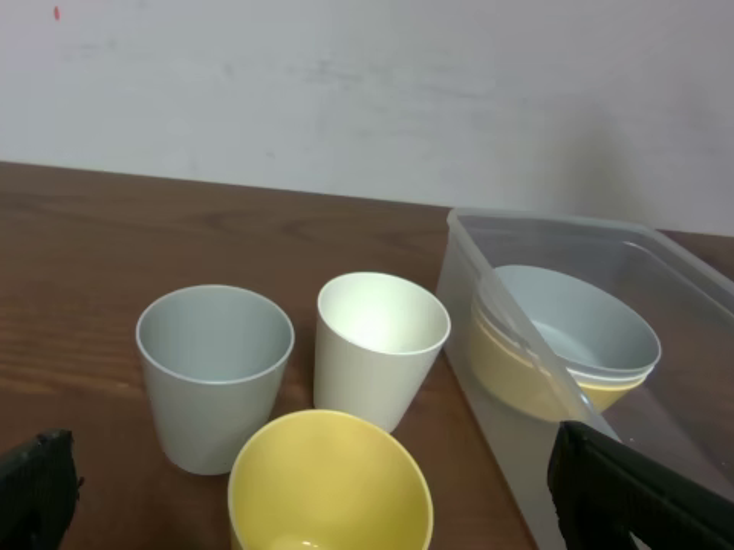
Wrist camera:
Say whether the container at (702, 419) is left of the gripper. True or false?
false

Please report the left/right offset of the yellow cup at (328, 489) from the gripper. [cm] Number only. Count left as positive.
-1.2

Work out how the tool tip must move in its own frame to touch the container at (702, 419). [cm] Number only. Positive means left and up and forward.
[-27.9, -16.9, 19.5]

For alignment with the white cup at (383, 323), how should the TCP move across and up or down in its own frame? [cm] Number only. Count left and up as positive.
[-5.1, -9.7]

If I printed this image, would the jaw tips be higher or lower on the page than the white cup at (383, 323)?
lower

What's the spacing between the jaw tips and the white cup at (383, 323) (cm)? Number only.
23.3

